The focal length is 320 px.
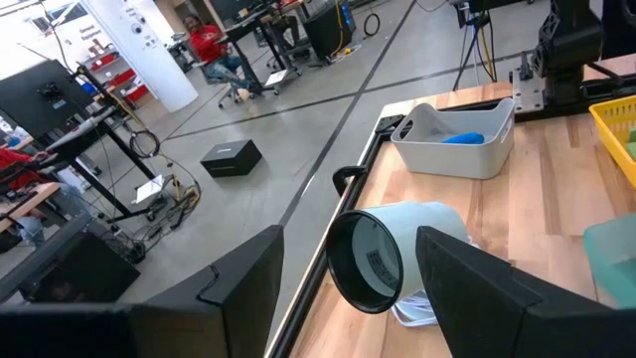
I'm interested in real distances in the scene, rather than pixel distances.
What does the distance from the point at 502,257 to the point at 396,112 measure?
1.661 feet

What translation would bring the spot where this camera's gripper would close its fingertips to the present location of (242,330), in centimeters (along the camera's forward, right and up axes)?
(-4.1, -2.7, -1.3)

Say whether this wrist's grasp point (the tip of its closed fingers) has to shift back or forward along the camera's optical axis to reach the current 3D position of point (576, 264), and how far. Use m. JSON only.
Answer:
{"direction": "forward", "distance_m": 0.278}

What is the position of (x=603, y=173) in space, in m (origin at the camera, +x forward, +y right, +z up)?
(0.462, 0.411, 0.013)

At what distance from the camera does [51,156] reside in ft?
7.76

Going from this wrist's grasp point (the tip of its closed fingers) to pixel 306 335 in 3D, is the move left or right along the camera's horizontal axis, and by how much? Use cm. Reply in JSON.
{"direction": "left", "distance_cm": 3.1}

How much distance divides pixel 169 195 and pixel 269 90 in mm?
2087

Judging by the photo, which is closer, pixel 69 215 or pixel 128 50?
pixel 69 215

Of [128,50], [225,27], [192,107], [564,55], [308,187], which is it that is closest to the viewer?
[564,55]

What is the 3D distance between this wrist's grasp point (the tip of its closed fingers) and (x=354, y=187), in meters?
0.57

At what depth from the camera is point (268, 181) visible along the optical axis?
2.62 meters

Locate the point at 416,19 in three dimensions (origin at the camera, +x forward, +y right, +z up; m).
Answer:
(4.041, 1.216, 2.057)

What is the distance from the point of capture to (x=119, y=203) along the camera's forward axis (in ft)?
9.74

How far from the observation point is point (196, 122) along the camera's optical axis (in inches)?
182.63

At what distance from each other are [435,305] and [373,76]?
3421 mm

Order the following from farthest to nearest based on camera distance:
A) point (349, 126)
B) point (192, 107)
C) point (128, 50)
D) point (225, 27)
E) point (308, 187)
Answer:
point (192, 107), point (128, 50), point (225, 27), point (349, 126), point (308, 187)

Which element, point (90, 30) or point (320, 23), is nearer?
point (320, 23)

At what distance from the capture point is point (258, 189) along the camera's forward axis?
2.60 meters

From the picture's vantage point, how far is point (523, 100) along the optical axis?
2.076 ft

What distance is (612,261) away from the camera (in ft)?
1.21

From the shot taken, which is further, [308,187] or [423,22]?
[423,22]

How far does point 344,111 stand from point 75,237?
89.89 inches

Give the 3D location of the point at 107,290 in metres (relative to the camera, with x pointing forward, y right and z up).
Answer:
(2.211, -1.477, -0.753)

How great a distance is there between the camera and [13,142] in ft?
9.29

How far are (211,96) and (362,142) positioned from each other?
356.0 cm

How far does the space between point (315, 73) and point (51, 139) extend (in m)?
2.85

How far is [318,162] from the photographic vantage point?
8.207ft
